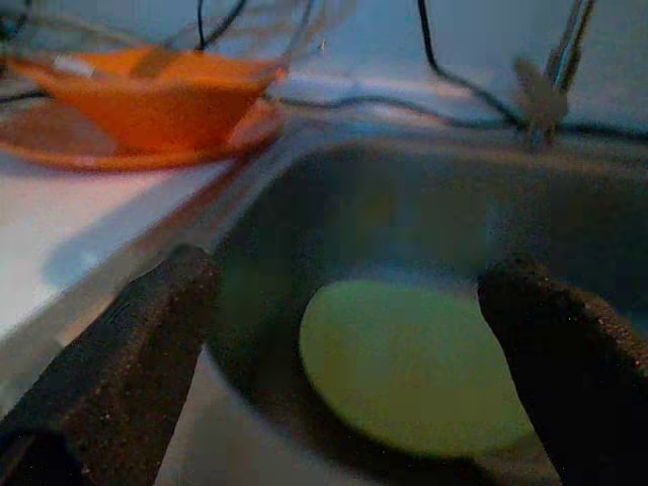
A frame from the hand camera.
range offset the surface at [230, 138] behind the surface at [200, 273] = 0.227m
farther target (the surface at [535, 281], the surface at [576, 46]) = The surface at [576, 46]
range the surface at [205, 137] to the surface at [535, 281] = 0.256m
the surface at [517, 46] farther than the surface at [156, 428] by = 0.339m
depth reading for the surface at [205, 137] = 0.288m
